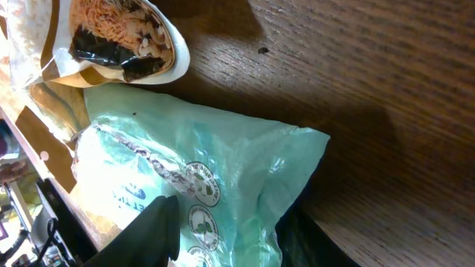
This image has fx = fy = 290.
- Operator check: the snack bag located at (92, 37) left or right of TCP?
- Looks like left.
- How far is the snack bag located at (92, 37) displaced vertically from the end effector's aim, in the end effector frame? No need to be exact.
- 2 inches up.
